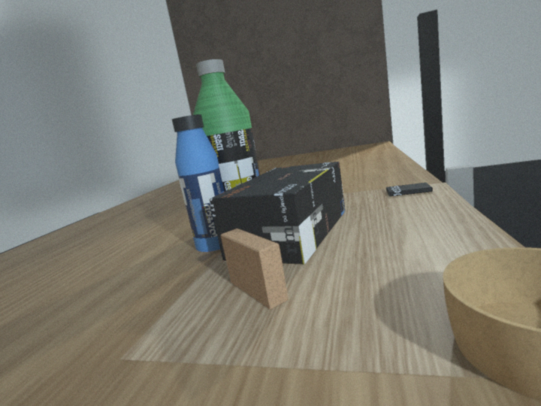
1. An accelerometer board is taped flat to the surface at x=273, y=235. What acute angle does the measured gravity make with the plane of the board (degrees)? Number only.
0
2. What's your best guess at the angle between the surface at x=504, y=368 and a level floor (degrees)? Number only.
80
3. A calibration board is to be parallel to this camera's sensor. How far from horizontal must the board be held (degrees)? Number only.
76
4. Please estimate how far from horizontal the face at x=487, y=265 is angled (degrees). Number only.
87
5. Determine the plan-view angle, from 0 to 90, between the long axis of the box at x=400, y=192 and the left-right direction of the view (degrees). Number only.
12
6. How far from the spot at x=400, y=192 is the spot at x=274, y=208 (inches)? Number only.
9
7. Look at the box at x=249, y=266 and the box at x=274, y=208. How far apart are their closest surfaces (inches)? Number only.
1
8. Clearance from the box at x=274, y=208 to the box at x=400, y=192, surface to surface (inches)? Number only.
3
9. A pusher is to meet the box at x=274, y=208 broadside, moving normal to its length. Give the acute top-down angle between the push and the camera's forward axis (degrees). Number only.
64
